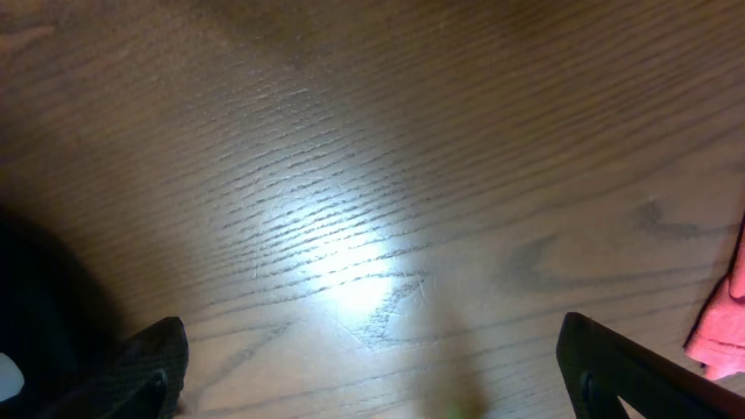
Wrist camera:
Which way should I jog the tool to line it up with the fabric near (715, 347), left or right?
right
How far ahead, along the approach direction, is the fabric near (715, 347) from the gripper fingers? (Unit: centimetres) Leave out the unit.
11.3
